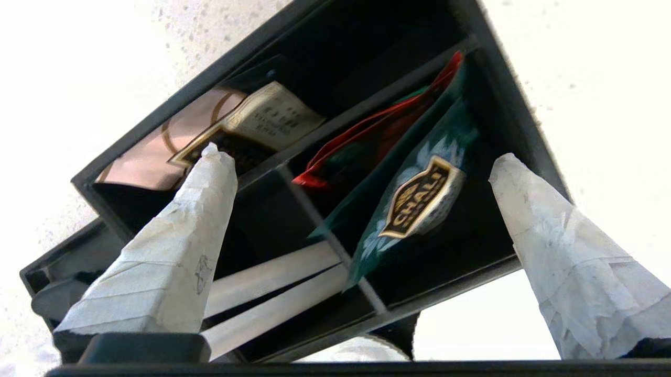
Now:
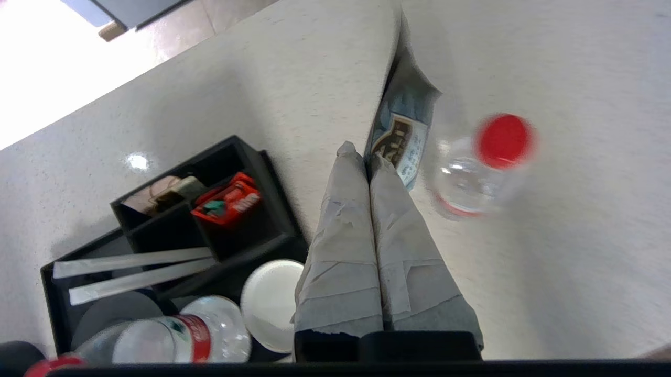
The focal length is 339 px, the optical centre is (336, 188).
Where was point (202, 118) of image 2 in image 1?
out of view
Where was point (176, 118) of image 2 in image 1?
out of view
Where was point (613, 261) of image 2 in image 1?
out of view
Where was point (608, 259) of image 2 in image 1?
out of view
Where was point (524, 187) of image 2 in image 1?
out of view
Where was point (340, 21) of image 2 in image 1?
out of view
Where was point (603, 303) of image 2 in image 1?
out of view
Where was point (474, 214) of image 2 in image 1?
out of view
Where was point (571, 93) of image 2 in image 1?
out of view
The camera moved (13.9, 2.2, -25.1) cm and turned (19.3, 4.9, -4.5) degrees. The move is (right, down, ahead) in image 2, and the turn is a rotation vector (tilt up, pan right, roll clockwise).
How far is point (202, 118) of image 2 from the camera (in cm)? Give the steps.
In image 1: out of view, so can't triangulate
Estimated depth ≈ 46.1 cm
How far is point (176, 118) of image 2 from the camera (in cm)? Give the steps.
In image 1: out of view, so can't triangulate
Estimated depth ≈ 46.5 cm
